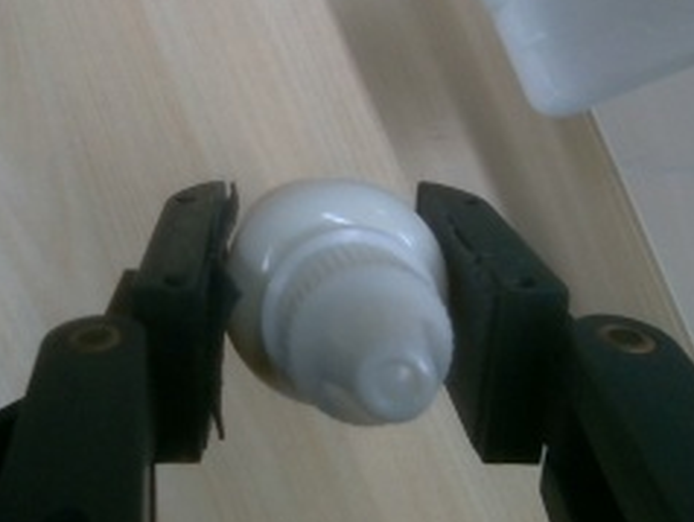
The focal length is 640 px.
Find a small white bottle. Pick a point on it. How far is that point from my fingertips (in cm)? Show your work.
Where the fingertips would meet: at (311, 226), depth ≈ 11.2 cm
Small white bottle: at (336, 328), depth ≈ 7.1 cm
Ahead = object depth - fingertip depth = 7.1 - 11.2 = -4.1 cm
Right of the fingertips ≈ 0.0 cm
Down from the fingertips ≈ 0.9 cm
Distance = √(ahead² + right² + down²) = √((-4.1)² + 0.0² + 0.9²) = 4.2 cm
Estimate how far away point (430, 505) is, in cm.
18.1
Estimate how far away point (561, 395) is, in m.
0.071
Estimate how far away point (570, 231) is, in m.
0.181
